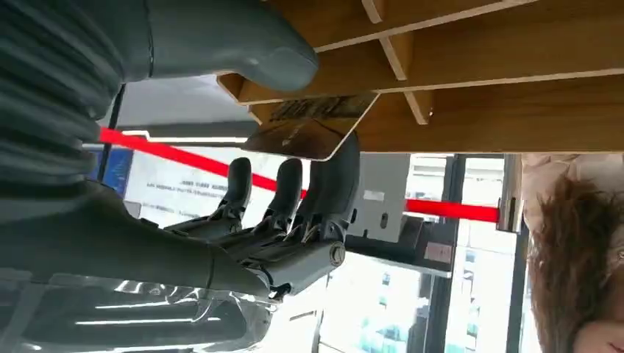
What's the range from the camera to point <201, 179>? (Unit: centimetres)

about 404.4 cm

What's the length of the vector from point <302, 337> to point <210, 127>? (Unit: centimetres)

about 283.5 cm

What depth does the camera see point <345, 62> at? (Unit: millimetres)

about 150 mm

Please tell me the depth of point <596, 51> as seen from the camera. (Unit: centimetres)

about 9.3 cm

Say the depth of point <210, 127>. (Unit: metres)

about 4.103 m

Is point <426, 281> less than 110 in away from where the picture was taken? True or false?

false

